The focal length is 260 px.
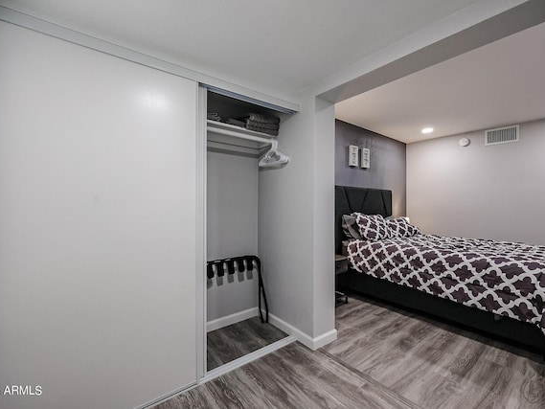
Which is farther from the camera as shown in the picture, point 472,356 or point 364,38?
point 472,356

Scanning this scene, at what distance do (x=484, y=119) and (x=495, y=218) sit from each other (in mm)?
1550

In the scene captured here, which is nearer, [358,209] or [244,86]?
[244,86]

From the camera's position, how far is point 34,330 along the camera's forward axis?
136 centimetres

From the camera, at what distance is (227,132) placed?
7.21 feet

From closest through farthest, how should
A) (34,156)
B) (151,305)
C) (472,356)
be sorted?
(34,156), (151,305), (472,356)

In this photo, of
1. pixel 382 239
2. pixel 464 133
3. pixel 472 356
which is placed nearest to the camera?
pixel 472 356

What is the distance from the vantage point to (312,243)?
220 cm

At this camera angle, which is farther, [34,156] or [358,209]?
[358,209]

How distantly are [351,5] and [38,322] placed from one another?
7.27 ft

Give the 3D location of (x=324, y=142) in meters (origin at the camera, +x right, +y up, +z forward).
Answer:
(0.45, 0.54, 2.27)

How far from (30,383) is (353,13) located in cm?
247

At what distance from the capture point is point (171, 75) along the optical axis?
174 cm

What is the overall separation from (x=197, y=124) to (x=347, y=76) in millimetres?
1126

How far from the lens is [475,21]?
1248 mm

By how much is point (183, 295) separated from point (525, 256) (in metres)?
2.93

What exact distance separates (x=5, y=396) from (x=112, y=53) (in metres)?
1.83

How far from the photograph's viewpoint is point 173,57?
175 cm

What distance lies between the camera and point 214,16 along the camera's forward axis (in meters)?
1.39

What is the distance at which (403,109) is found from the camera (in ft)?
10.9

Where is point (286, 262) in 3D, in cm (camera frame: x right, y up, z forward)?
(14, -55, 249)

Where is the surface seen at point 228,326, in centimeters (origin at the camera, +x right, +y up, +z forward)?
(-44, -123, 268)

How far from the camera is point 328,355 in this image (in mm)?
2125
